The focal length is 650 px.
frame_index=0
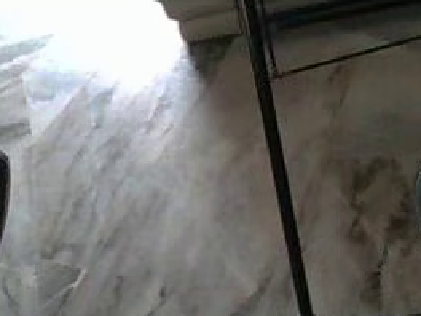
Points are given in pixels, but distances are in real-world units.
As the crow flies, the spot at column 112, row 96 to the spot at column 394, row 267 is 68.2 cm.
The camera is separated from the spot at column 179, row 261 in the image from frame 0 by 96.3 cm.
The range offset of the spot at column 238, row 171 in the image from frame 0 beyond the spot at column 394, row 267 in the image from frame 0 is 20.7 cm.
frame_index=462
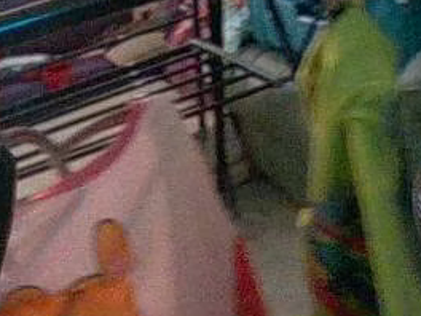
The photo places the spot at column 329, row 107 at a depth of 45.0 cm.
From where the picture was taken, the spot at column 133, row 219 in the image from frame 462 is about 42.2 cm away.
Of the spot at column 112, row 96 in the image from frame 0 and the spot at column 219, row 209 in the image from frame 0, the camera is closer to the spot at column 219, row 209 in the image from frame 0.
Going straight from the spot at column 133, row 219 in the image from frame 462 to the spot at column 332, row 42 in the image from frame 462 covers 18.6 cm.
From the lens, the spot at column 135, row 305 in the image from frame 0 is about 92.3 cm away.
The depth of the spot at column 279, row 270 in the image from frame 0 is 91.0 cm.
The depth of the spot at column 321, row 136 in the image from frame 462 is 46.2 cm.
